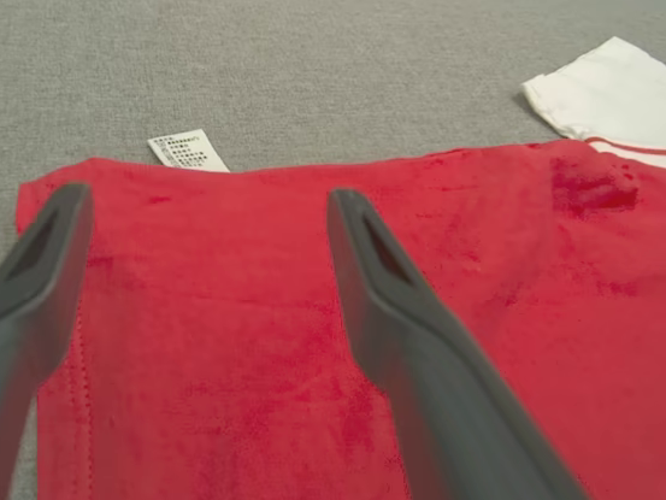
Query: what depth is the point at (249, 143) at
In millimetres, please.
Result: 251
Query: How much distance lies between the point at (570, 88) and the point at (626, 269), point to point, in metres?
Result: 0.124
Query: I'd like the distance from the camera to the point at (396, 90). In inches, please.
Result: 12.1
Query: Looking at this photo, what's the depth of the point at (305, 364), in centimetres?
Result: 19.5
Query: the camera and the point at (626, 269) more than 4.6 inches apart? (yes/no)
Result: Yes
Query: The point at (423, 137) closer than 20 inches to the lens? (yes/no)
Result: Yes
